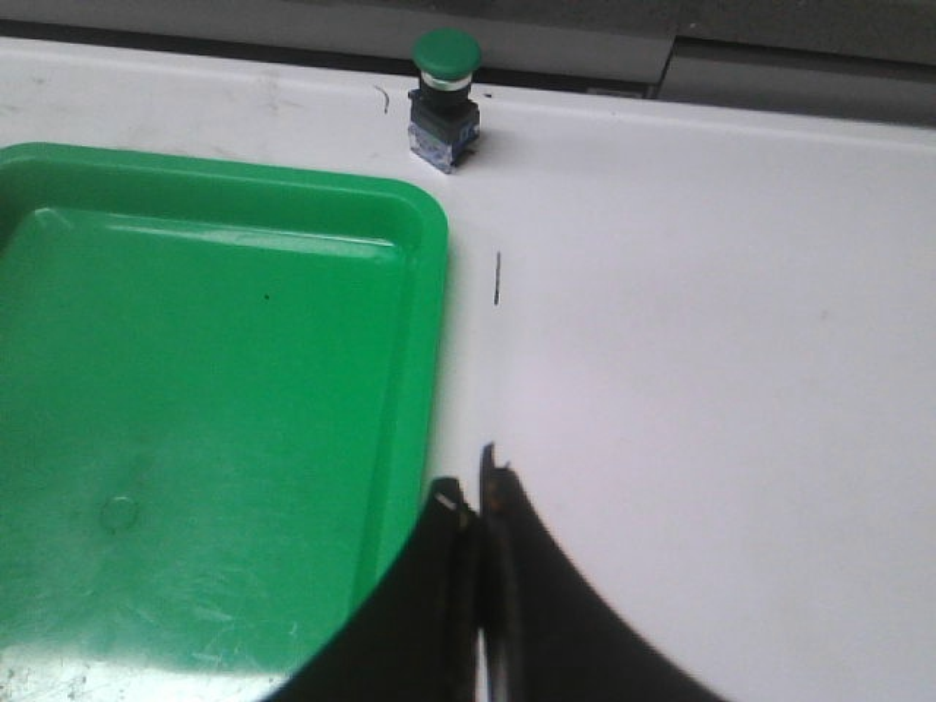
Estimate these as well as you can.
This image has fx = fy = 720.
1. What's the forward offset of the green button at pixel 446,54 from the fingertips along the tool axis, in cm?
33.0
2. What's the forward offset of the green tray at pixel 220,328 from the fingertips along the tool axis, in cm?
25.2
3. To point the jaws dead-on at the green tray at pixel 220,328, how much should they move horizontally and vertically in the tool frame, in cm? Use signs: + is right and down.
-13.1, 5.7
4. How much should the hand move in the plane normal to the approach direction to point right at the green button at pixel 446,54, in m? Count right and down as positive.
-0.015, -0.075
